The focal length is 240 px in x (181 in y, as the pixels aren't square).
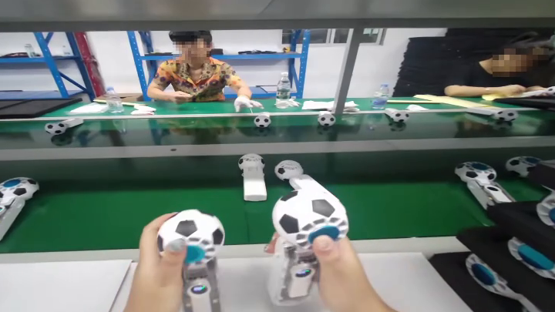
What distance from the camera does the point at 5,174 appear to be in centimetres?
85.1

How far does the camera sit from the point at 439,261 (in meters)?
0.403

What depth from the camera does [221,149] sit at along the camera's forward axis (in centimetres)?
134.7

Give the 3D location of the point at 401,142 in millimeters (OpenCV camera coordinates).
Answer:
(381, -59, 823)

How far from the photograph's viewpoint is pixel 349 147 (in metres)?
1.035

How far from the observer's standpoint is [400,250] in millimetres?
418

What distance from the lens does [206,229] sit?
0.229 m

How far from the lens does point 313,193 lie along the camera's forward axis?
0.226m

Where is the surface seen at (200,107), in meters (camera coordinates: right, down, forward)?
(-0.437, -0.364, 1.307)

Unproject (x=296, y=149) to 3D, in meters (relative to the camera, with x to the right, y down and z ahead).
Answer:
(0.084, -0.045, 1.183)

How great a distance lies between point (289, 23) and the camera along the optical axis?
1145 mm

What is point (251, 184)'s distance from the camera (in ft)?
1.719
